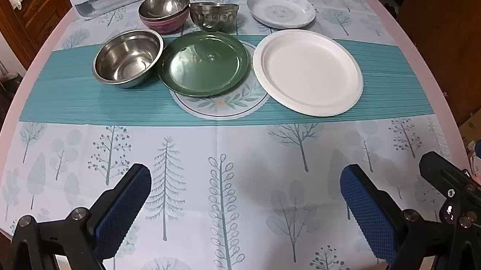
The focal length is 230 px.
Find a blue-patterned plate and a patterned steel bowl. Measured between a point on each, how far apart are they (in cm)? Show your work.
Blue-patterned plate: pixel (281, 8), depth ≈ 55.7 cm
Patterned steel bowl: pixel (213, 15), depth ≈ 42.4 cm
Gap across the image ≈ 17.6 cm
Depth gap = 55.7 - 42.4 = 13.3 cm
Total distance = sqrt(gap across the image^2 + depth gap^2) = sqrt(17.6^2 + 13.3^2) = 22.1 cm
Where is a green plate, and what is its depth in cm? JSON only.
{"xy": [203, 63], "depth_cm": 42.5}
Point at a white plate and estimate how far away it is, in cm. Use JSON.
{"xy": [309, 72], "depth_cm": 43.6}
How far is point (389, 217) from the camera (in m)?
0.065
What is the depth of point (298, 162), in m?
0.333
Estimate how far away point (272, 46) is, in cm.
46.1
